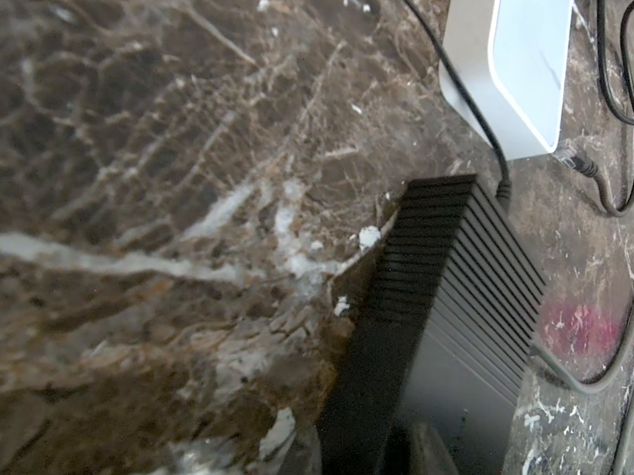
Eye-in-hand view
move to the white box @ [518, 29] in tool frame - right: 3 inches, up: 3 inches and forward: 4 inches
